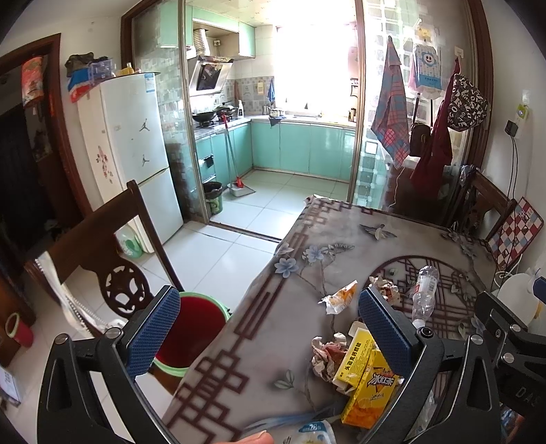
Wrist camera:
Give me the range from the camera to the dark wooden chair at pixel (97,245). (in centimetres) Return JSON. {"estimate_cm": 43}
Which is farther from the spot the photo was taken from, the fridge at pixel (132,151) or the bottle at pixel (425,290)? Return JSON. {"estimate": "fridge"}
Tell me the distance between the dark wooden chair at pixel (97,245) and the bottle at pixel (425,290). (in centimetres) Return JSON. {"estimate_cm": 83}
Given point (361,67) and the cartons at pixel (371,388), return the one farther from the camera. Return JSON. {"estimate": "point (361,67)"}
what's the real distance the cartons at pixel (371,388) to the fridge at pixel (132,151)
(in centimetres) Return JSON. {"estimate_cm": 173}
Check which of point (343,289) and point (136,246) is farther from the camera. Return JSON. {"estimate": "point (136,246)"}
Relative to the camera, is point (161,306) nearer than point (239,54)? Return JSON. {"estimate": true}
